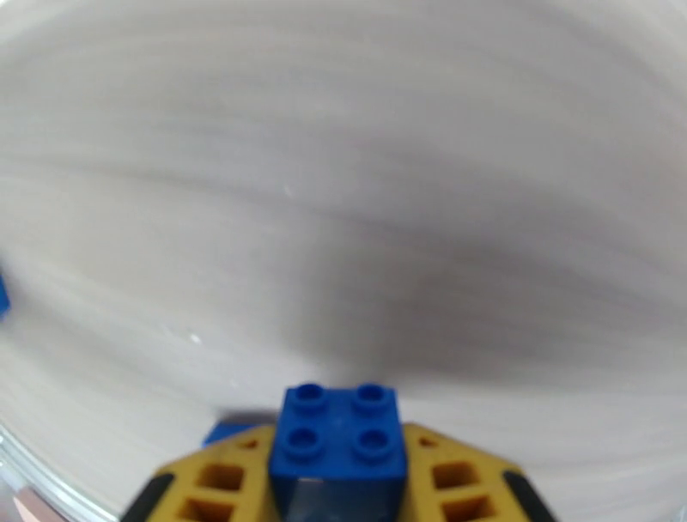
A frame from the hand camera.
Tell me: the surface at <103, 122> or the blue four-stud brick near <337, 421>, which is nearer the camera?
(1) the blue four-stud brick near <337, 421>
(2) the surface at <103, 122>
1
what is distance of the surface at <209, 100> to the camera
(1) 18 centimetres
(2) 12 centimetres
2
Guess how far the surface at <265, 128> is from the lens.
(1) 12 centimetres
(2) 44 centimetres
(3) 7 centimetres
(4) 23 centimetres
1
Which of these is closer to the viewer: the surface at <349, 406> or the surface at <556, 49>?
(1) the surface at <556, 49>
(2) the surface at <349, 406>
2
